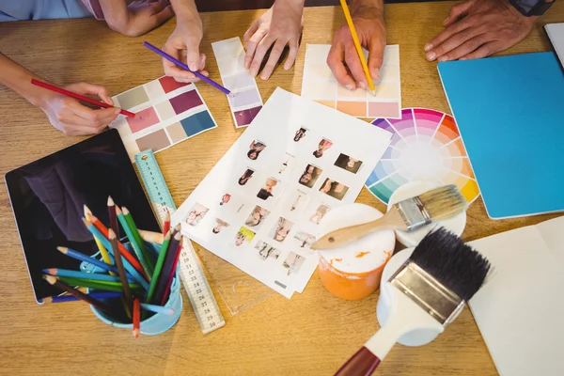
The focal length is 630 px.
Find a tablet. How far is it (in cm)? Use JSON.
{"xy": [67, 197], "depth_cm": 99.3}
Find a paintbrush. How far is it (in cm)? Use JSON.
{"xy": [401, 216], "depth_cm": 83.9}
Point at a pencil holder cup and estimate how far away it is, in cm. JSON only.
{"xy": [156, 318], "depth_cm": 83.1}
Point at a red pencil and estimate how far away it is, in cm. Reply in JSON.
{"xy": [77, 96], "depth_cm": 103.5}
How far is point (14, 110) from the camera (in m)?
1.103
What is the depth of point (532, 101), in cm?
102.6
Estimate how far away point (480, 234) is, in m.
0.935
